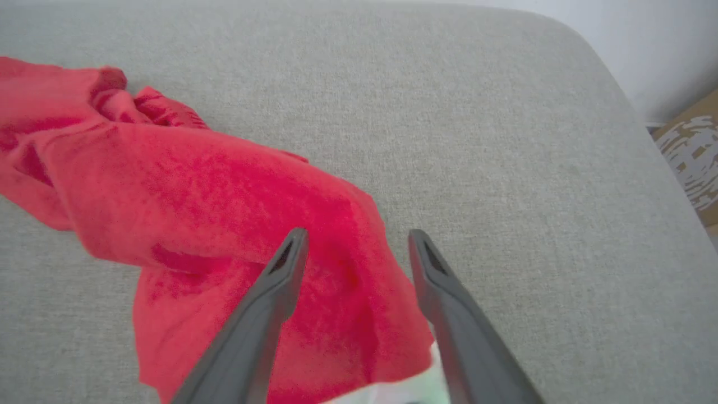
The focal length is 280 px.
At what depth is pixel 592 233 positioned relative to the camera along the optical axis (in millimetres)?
173

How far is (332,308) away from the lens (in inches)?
5.12

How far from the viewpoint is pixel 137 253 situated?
12.1 centimetres

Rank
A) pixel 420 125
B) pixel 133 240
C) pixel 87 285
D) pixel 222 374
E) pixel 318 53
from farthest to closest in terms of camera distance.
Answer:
1. pixel 318 53
2. pixel 420 125
3. pixel 87 285
4. pixel 133 240
5. pixel 222 374

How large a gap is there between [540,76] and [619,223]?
0.498 ft

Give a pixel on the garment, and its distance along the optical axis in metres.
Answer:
(224, 185), 0.125 metres

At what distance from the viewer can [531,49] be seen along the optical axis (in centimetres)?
26.7

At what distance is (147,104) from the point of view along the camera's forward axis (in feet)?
0.52

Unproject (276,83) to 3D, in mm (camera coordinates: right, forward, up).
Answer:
(-63, 212, 108)

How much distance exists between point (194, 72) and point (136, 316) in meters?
0.18

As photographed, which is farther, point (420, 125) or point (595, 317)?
point (420, 125)

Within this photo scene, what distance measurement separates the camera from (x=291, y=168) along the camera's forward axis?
0.420ft

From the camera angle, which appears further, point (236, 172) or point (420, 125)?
point (420, 125)

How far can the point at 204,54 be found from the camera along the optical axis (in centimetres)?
22.4

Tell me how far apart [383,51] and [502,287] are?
0.22 meters

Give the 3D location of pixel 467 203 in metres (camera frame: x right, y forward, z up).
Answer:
(0.070, 0.176, 0.012)

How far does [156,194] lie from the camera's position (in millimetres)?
121

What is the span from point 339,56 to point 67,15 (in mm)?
292
